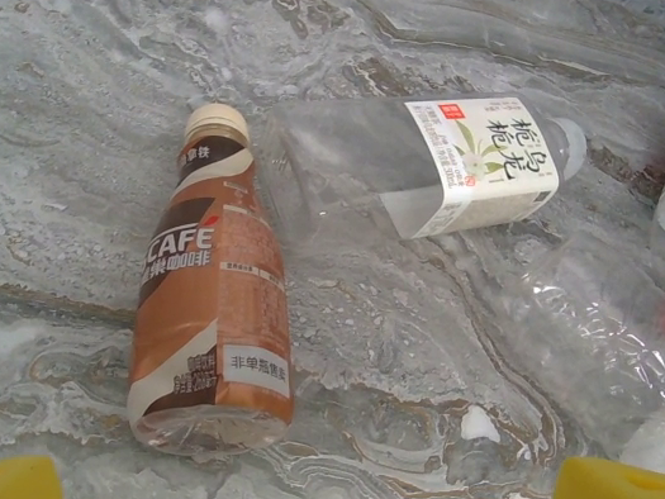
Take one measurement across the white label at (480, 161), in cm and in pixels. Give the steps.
True span ≈ 6.9 cm
Edges: (478, 99), (484, 225)
Apparent span = √((484 − 478)² + (225 − 99)²) = 126 px
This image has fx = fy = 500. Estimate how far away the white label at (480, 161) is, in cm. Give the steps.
Distance = focal length × true span / apparent span = 500 × 6.9 / 126 = 27.4 cm
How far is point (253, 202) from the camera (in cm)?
21.5
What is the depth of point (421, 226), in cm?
25.9
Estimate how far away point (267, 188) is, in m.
0.26
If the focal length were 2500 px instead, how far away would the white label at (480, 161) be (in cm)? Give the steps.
Distance = focal length × true span / apparent span = 2500 × 6.9 / 126 = 136.9 cm
